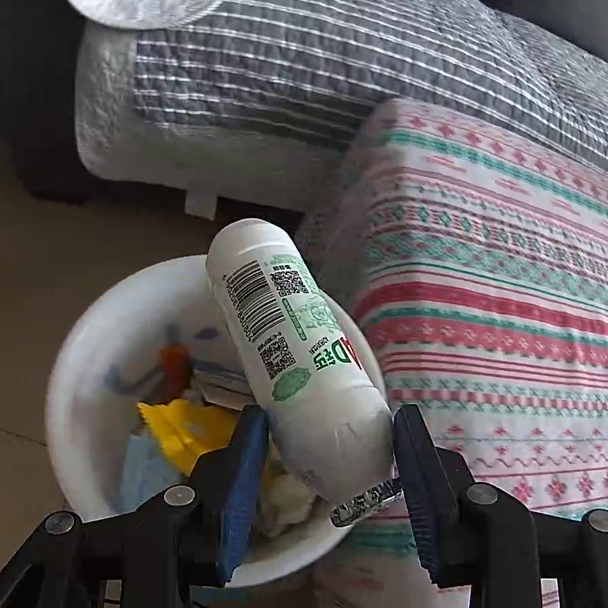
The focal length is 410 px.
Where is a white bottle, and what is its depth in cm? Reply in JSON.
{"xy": [329, 414], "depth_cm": 11.0}
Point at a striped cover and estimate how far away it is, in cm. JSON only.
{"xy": [329, 31], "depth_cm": 35.3}
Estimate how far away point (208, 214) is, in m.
0.554
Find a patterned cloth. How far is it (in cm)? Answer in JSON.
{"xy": [519, 296], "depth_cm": 27.6}
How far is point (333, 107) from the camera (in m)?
0.409
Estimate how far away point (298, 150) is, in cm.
45.9
